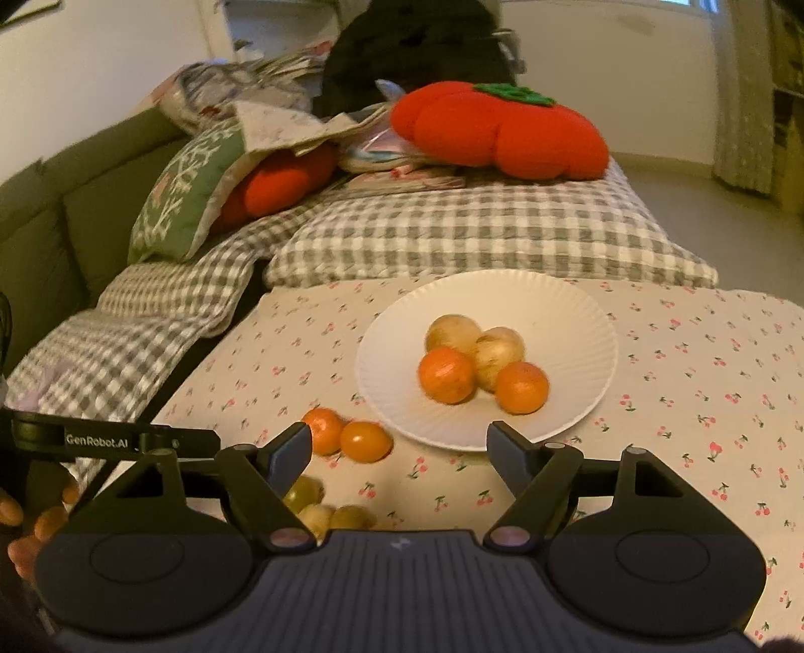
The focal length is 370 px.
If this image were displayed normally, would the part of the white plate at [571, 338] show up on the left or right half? Right
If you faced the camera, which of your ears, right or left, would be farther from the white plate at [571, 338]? Right
